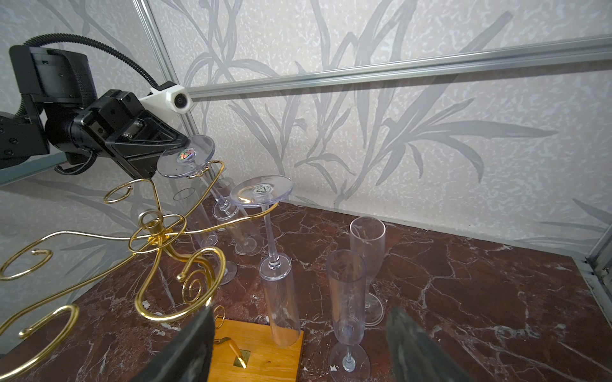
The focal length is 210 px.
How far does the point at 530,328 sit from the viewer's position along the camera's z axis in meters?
0.380

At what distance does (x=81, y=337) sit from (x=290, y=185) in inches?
25.77

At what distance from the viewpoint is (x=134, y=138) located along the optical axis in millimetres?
271

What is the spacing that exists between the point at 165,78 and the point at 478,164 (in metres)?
1.006

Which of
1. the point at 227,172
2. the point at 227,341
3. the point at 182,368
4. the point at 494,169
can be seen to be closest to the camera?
the point at 182,368

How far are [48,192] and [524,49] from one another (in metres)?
1.101

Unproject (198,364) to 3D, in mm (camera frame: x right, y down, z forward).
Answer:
(-36, 59, 79)

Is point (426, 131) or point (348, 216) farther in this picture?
point (348, 216)

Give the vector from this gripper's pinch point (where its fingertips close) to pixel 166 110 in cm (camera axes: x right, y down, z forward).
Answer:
(-20.3, -17.0, 24.1)

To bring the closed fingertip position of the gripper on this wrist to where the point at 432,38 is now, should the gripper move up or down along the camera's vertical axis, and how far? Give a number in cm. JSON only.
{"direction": "up", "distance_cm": 34.1}

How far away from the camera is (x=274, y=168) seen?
81.1 centimetres

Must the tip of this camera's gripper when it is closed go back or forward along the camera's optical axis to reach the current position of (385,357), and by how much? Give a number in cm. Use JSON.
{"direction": "forward", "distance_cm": 28.5}

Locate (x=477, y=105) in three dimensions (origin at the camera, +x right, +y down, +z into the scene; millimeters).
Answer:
(378, -171, 452)

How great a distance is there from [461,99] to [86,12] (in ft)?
3.234

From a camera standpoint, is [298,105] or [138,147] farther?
[298,105]

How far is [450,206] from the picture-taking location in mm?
582

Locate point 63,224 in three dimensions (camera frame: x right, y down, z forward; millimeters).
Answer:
(-666, 85, 609)

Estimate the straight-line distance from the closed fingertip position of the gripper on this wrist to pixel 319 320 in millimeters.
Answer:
409

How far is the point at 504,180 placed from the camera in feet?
1.627

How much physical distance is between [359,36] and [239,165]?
605mm

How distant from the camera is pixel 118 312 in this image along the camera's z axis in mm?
544

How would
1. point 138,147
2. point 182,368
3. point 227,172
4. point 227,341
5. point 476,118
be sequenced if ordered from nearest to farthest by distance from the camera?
point 182,368 < point 138,147 < point 227,341 < point 476,118 < point 227,172

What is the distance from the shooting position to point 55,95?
10.83 inches

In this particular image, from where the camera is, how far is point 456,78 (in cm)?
44.6

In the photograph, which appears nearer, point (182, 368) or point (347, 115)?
point (182, 368)

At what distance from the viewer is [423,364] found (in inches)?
2.59

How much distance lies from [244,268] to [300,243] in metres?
0.166
